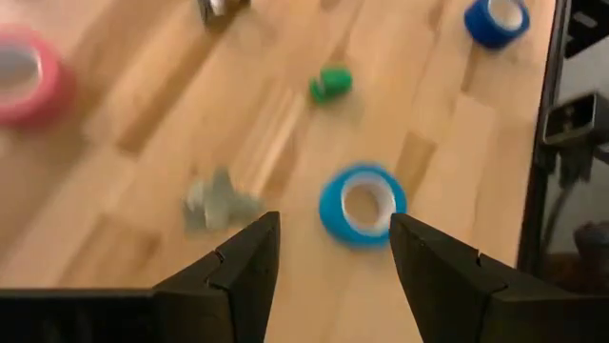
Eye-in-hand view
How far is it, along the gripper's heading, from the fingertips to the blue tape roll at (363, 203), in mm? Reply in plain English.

The approach-axis offset between the TCP and the blue tape roll at (363, 203) is 135 millimetres.

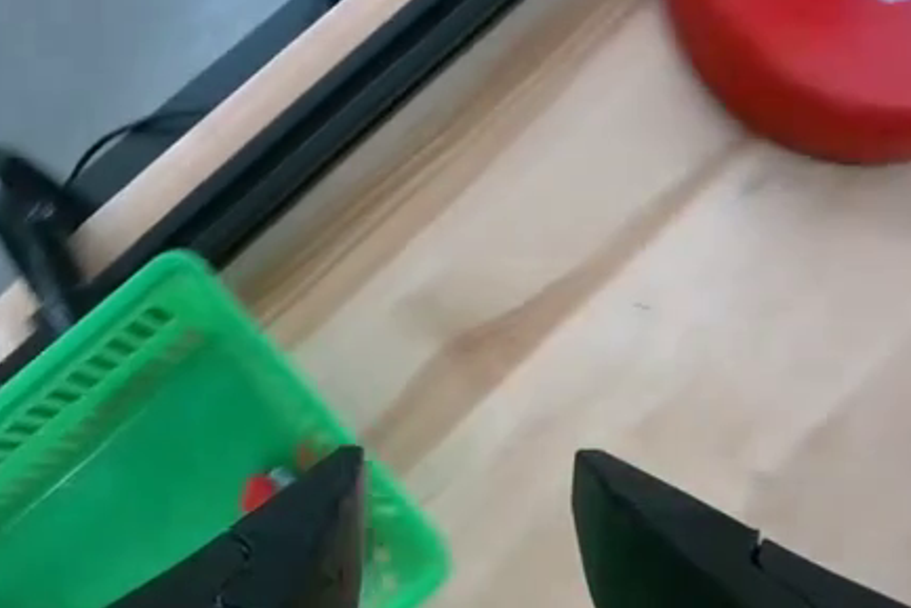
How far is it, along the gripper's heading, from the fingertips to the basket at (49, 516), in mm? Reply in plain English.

The approach-axis offset between the TCP and the basket at (49, 516) is 99 millimetres.

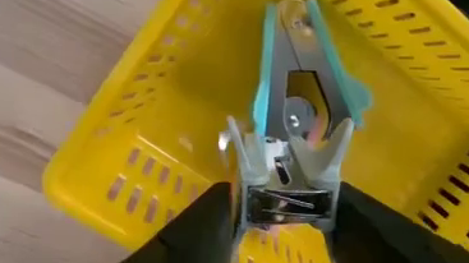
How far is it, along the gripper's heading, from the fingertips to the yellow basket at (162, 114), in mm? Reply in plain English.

The approach-axis offset between the TCP and the yellow basket at (162, 114) is 66 millimetres.

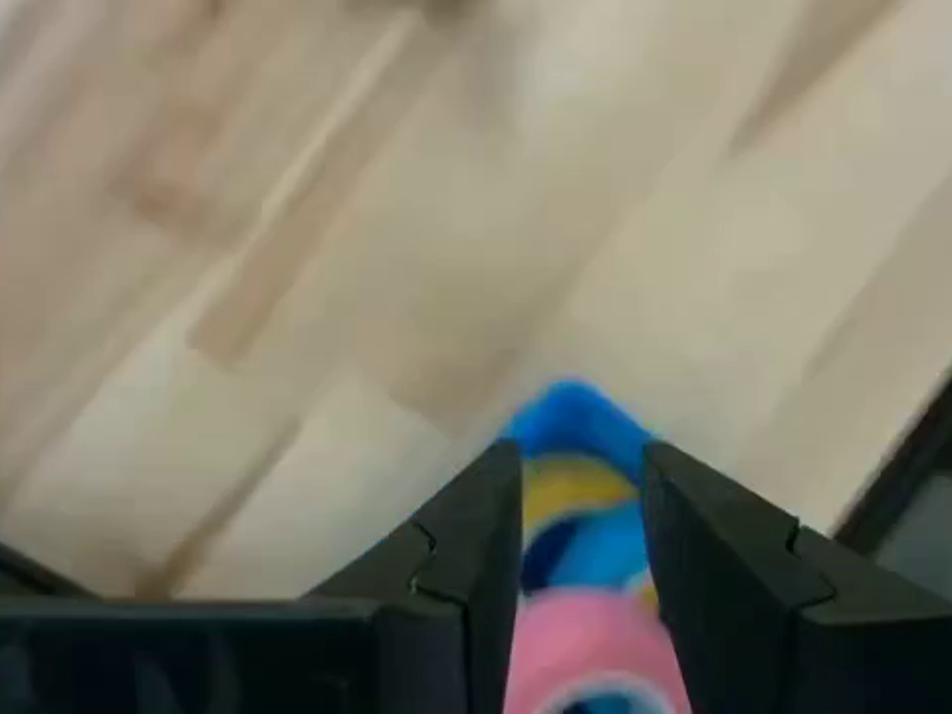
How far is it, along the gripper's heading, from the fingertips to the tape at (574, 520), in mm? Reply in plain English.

The approach-axis offset between the TCP and the tape at (574, 520) is 75 millimetres.

